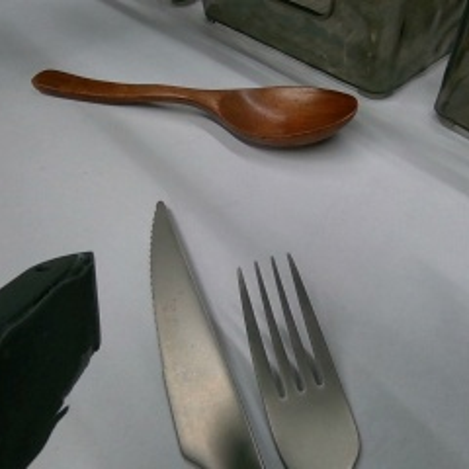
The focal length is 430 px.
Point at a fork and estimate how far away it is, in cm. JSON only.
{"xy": [313, 428], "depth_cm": 11.8}
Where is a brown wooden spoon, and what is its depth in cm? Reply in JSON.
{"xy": [280, 116], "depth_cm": 19.1}
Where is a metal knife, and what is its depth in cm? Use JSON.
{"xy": [213, 430], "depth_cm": 11.9}
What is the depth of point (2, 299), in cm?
6.3
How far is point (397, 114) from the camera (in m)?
0.207
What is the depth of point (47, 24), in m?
0.303
